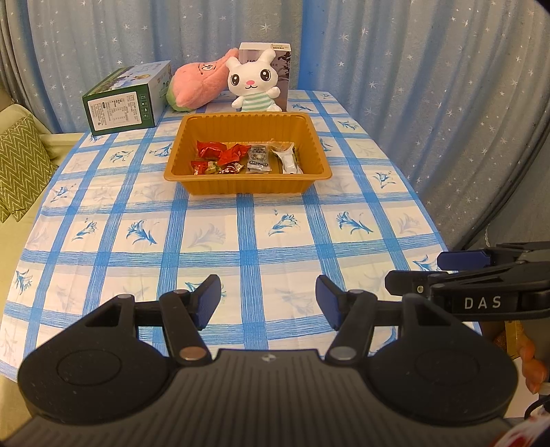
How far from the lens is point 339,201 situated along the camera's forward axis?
1.503 ft

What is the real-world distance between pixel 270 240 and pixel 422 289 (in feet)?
0.883

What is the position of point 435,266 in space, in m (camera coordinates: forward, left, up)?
(0.365, -0.283, -0.083)

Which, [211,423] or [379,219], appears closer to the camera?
[211,423]

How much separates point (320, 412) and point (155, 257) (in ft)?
1.208

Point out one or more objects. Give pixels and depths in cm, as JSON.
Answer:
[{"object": "ribbed orange plastic tray", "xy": [247, 184], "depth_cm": 42.9}, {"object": "wrapped snacks", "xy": [232, 154], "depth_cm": 47.6}]

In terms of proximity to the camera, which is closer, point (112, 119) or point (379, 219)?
point (379, 219)

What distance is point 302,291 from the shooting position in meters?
0.339

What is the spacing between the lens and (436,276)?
13.3cm

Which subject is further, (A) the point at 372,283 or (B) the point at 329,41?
(B) the point at 329,41

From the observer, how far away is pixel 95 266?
1.099 feet

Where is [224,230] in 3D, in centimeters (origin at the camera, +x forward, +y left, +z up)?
(40.2, 7.0, -1.9)

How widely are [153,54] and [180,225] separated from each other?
30.89 inches

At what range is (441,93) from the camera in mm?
736

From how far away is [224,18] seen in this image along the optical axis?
2.245 feet

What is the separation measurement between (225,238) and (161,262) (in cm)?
10.5

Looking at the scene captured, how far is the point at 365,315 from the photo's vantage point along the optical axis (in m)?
0.079

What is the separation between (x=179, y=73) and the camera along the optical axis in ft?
1.998
